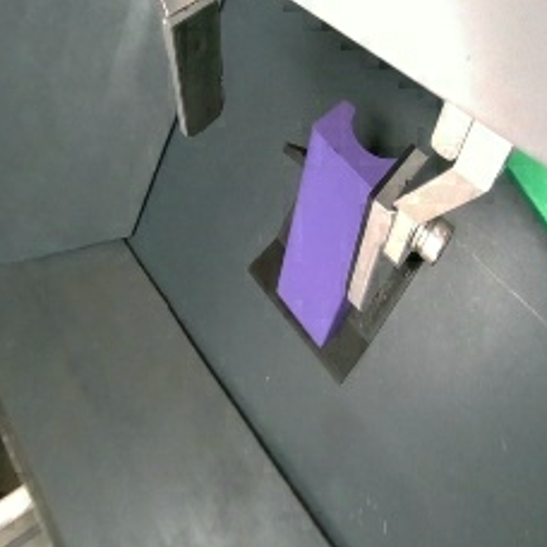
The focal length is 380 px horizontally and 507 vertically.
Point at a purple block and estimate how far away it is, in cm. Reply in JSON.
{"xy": [339, 176], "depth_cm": 23.2}
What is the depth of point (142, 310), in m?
0.469
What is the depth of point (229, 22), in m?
0.402
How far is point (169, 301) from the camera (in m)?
0.479
